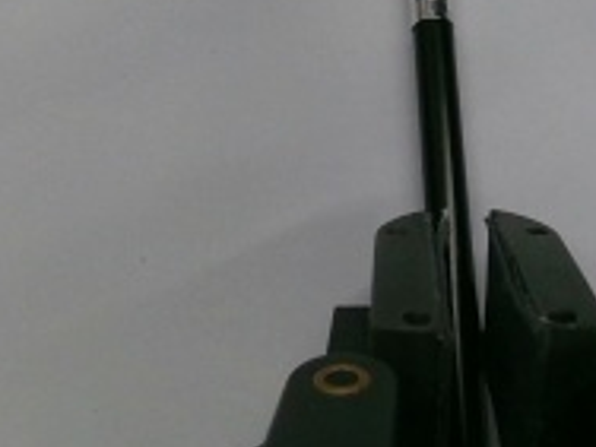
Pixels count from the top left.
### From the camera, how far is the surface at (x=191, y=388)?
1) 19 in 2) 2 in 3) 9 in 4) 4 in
4)

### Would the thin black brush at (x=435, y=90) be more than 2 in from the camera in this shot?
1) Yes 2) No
1)

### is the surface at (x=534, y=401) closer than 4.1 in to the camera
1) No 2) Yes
2)

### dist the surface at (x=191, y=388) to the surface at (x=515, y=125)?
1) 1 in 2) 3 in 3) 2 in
2)

